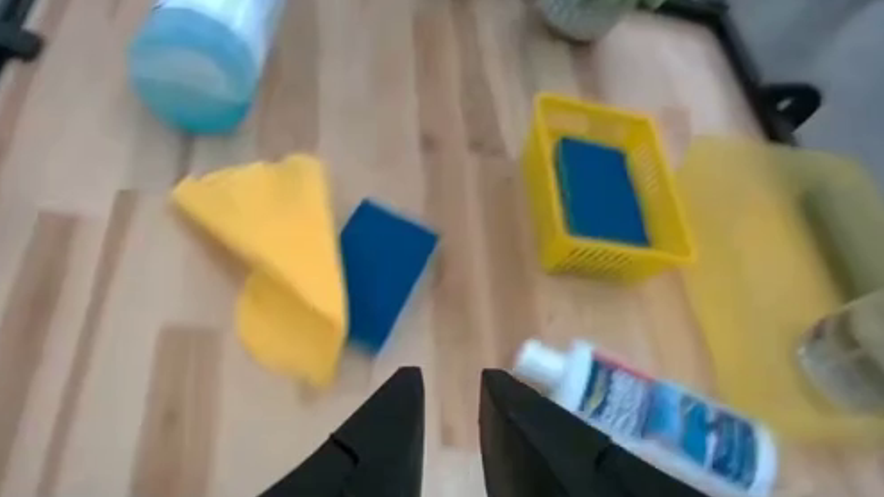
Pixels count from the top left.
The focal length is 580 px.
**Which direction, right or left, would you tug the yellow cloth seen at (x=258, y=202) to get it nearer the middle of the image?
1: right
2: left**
1

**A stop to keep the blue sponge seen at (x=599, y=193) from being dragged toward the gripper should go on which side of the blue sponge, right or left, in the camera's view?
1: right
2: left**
2

